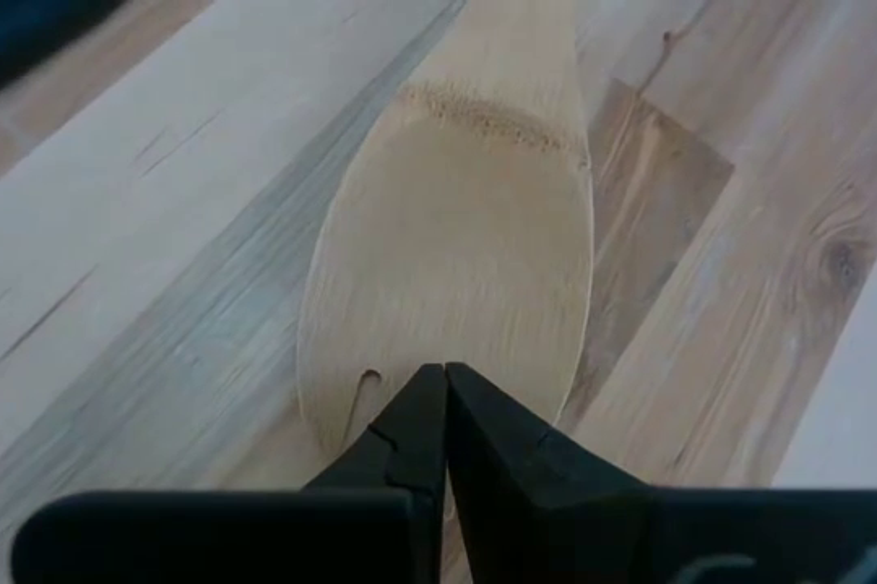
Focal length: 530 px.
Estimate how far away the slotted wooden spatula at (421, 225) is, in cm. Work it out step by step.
Physical span ≈ 5.6 cm
Edges: (325, 225), (591, 225)
Span in pixels = 591 − 325 = 266 px
Distance = focal length × physical span ÷ span in pixels = 530 × 5.6 ÷ 266 = 11.2 cm
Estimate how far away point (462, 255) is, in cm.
10.9
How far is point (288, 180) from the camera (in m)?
0.104
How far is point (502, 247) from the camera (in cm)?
11.0
